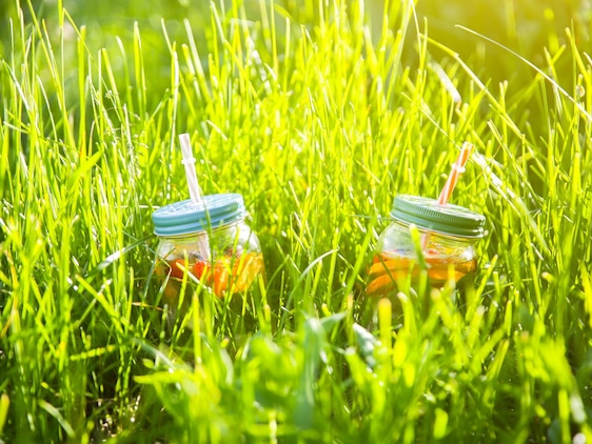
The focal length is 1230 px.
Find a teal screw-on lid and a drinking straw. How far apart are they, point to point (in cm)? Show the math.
Teal screw-on lid: pixel (438, 216), depth ≈ 93.0 cm
Drinking straw: pixel (193, 186), depth ≈ 96.5 cm
Difference across the image ≈ 19.1 cm
Depth difference = 96.5 - 93.0 = 3.5 cm
Total distance = √(difference across the image² + depth difference²) = √(19.1² + 3.5²) = 19.4 cm
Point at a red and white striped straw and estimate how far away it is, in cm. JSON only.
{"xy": [455, 174], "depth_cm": 96.4}
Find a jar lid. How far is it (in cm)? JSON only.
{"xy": [198, 215], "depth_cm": 93.0}
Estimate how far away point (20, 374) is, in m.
0.830
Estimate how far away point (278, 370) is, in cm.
75.5
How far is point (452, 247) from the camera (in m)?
0.956
